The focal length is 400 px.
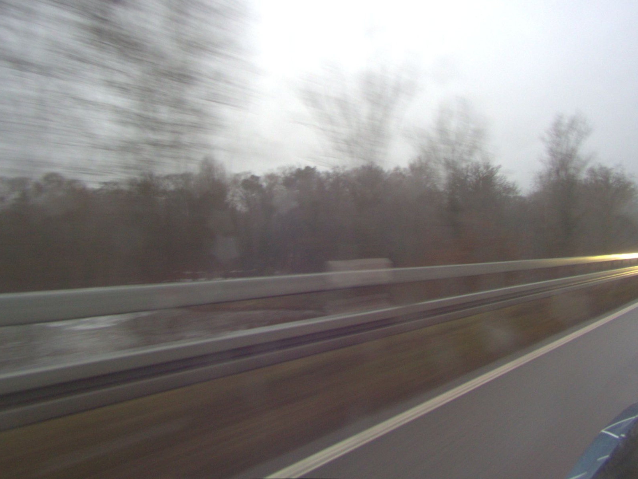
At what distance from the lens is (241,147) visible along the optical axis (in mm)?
8131

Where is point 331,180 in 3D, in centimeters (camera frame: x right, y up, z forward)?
(35, 164, 1140)

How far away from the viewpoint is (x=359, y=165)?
13.3 meters

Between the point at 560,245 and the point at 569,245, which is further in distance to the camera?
the point at 560,245

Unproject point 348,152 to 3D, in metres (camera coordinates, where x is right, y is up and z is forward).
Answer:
(0.95, 2.73, 12.95)

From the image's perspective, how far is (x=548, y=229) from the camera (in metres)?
22.0

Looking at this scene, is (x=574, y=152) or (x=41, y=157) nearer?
(x=41, y=157)

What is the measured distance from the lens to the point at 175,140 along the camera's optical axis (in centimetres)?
667

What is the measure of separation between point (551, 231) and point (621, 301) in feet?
44.7

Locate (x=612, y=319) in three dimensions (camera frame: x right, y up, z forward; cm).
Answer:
(561, -147, 796)

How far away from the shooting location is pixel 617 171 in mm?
31492

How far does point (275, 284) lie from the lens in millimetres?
8948

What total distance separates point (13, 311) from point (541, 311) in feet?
31.6

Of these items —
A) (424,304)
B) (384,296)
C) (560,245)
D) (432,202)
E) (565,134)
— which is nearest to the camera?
(384,296)

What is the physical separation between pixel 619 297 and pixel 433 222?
200 inches

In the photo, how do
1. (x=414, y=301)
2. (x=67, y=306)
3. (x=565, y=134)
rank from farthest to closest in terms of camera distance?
(x=565, y=134), (x=414, y=301), (x=67, y=306)

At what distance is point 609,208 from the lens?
2758 cm

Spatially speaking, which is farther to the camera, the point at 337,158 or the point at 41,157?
the point at 337,158

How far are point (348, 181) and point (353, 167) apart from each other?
0.52 meters

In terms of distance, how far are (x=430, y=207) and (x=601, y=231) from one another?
21.3 metres

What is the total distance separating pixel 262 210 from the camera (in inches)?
2627

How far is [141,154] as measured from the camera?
830 centimetres

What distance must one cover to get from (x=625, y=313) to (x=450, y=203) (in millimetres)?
7051
